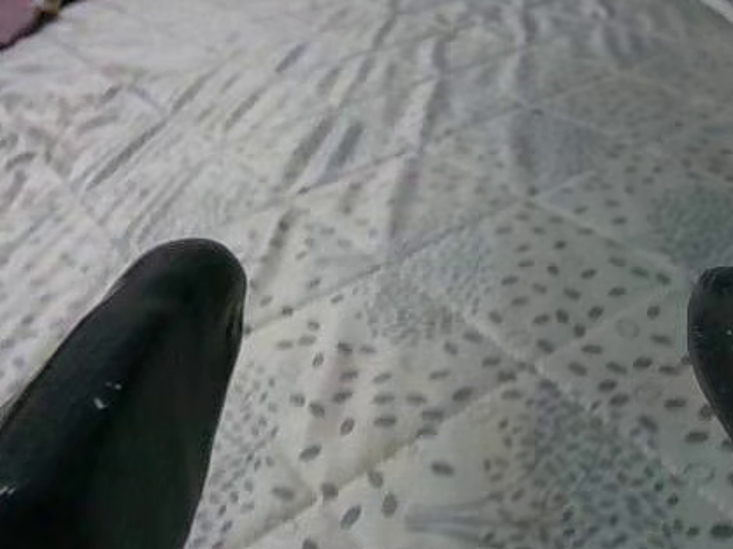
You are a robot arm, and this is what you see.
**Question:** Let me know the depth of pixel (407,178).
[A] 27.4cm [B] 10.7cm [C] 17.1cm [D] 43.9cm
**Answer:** [D]

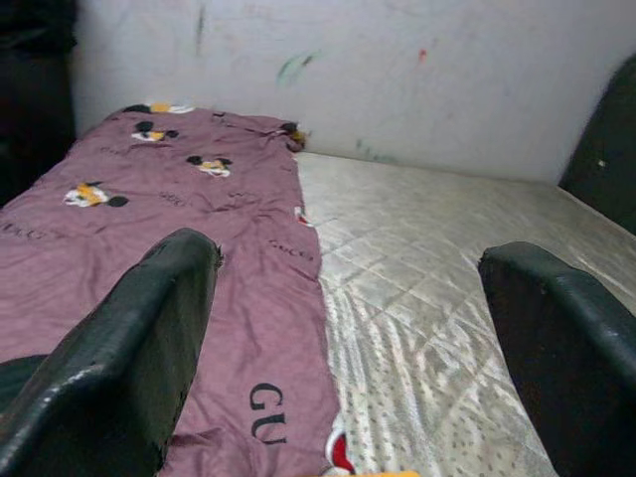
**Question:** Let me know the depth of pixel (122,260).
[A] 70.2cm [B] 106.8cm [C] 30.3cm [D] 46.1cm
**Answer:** [A]

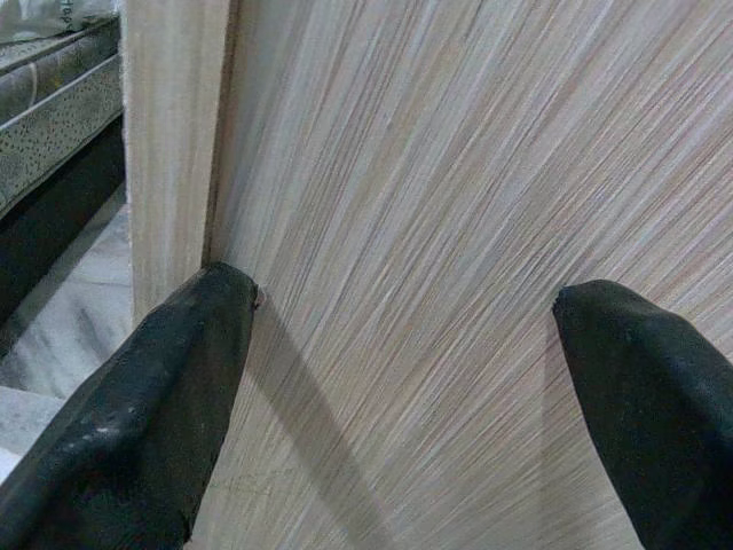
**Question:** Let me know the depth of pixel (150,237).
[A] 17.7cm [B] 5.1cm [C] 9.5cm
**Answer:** [C]

